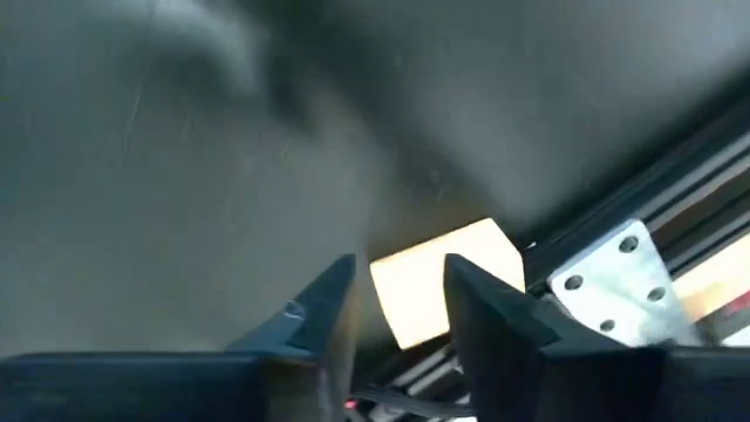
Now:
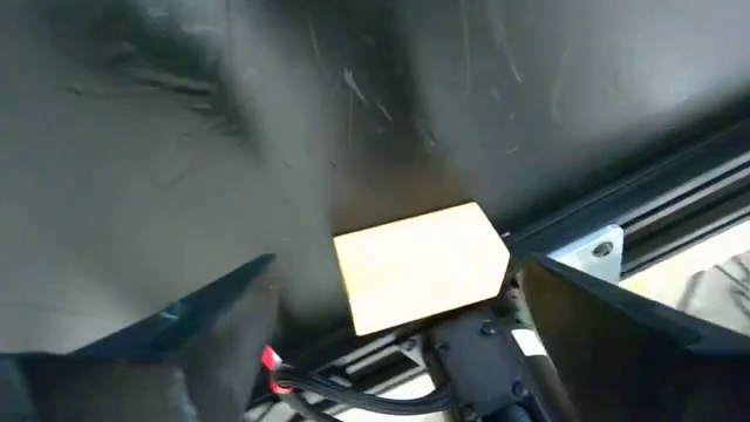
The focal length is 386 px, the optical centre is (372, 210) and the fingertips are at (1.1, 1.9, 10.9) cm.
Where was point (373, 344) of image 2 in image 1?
[426, 361]
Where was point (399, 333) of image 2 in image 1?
[447, 350]
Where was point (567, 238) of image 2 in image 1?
[591, 238]
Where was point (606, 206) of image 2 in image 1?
[624, 203]
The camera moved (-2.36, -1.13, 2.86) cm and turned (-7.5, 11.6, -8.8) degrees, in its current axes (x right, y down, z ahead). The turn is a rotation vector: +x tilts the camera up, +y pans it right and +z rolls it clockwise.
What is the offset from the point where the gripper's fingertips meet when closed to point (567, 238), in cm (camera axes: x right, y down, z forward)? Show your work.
In image 1: (591, 238)
Lens distortion: small
Without the rotation = (591, 238) rotated by (7.5, -11.6, 8.8) degrees = (494, 212)
Parallax in x = 494 - 567 = -73 px
Pixels from centre = 494 - 372 = 122 px
Depth = (focal length * move right - pixels from centre * move ahead) / parallax = (386 * (-2.36) - 122 * 2.86) / (-73) = (-910.96 - 348.92) / (-73) = -1259.88 / (-73) = 17.3 cm
Right of the camera = (x - centre x) * depth / focal length = (567 - 372) * 17.3 / 386 = 8.7 cm
Down from the camera = (y - centre y) * depth / focal length = (238 - 210) * 17.3 / 386 = 1.3 cm
From the fingertips = (right, down, depth) - fingertips = (8.7, 1.3, 17.3) - (1.1, 1.9, 10.9) = (7.6, -0.6, 6.4) cm
Between the fingers? no
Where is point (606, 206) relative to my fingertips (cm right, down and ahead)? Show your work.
In image 1: (624, 203)
Lens distortion: small
Without the rotation = (624, 203) rotated by (7.5, -11.6, 8.8) degrees = (527, 185)
Parallax in x = 527 - 606 = -79 px
Pixels from centre = 527 - 372 = 155 px
Depth = (focal length * move right - pixels from centre * move ahead) / parallax = (386 * (-2.36) - 155 * 2.86) / (-79) = (-910.96 - 443.3) / (-79) = -1354.26 / (-79) = 17.1 cm
Right of the camera = (x - centre x) * depth / focal length = (606 - 372) * 17.1 / 386 = 10.4 cm
Down from the camera = (y - centre y) * depth / focal length = (206 - 210) * 17.1 / 386 = -0.2 cm
From the fingertips = (right, down, depth) - fingertips = (10.4, -0.2, 17.1) - (1.1, 1.9, 10.9) = (9.3, -2.1, 6.2) cm
Between the fingers? no
